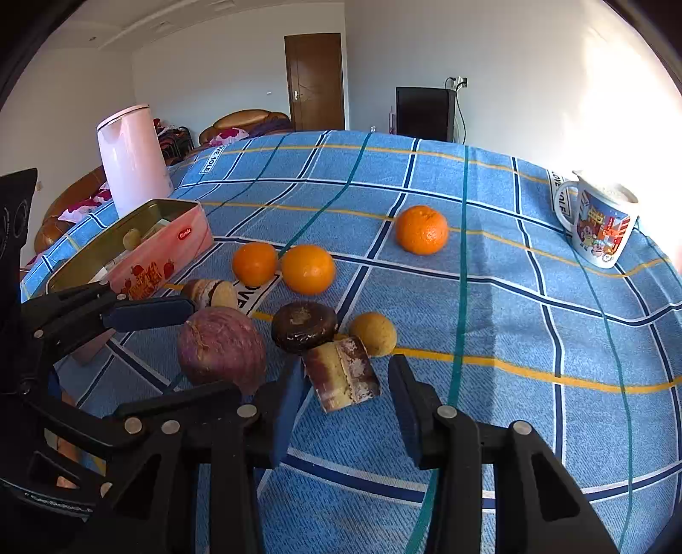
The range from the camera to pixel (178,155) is 286.1 cm.
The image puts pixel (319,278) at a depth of 17.5 cm.
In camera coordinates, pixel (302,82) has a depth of 311.5 cm.
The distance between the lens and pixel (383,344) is 13.6 cm.
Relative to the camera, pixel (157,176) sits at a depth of 37.8 cm.
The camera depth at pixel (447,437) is 6.4 cm.
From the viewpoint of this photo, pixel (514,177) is 28.7 cm away.
